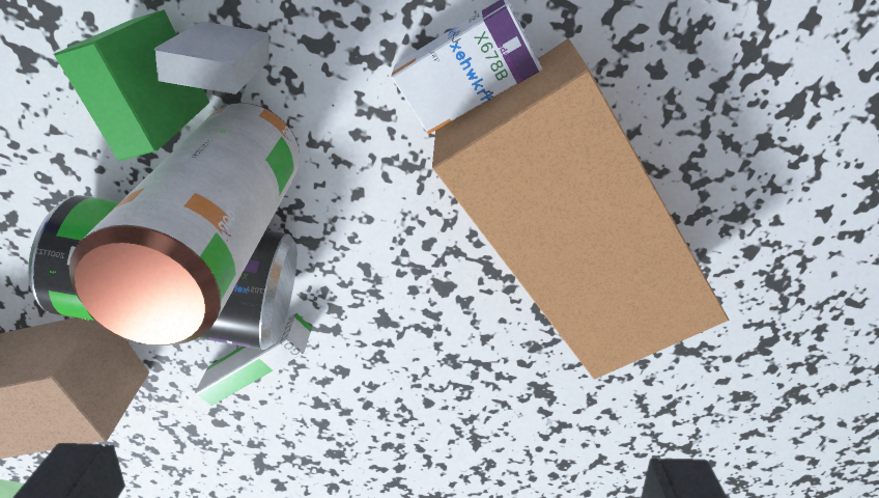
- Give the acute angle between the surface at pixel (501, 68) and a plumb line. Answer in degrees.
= 90
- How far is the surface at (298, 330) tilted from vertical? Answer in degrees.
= 0
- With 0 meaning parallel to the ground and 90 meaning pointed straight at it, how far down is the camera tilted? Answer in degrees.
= 57
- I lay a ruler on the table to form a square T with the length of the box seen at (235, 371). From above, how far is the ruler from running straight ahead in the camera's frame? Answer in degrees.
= 36
